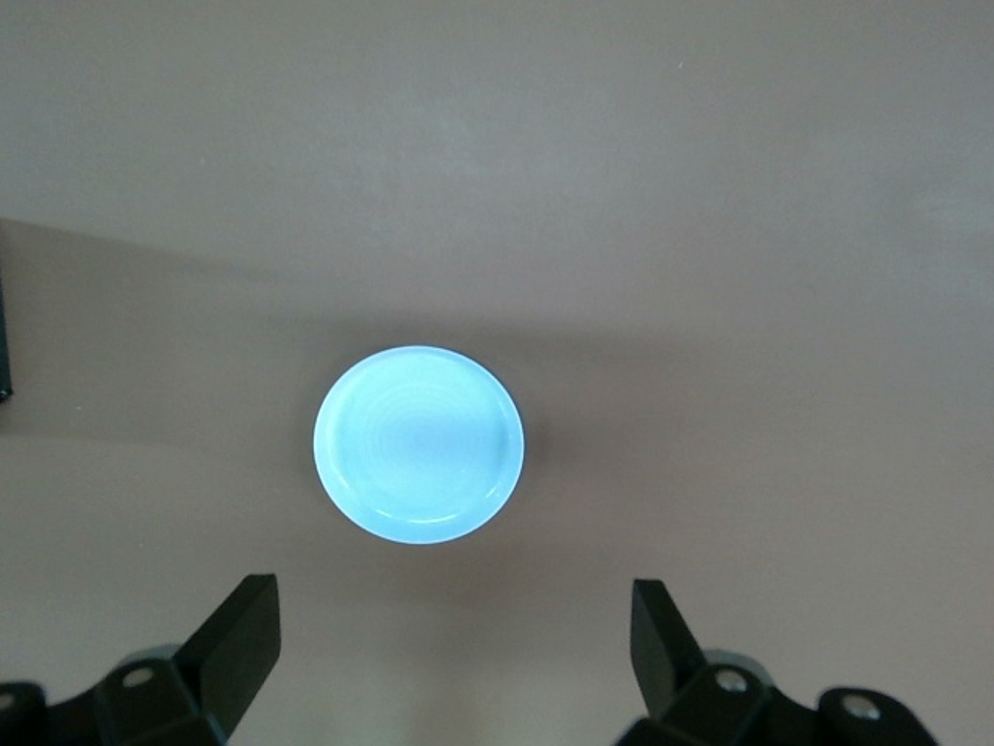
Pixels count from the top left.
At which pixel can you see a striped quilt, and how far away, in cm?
There isn't a striped quilt in this view.
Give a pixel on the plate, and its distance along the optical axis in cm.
(421, 442), 54.9 cm
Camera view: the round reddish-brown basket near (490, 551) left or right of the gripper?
No round reddish-brown basket in view, so I can't say.
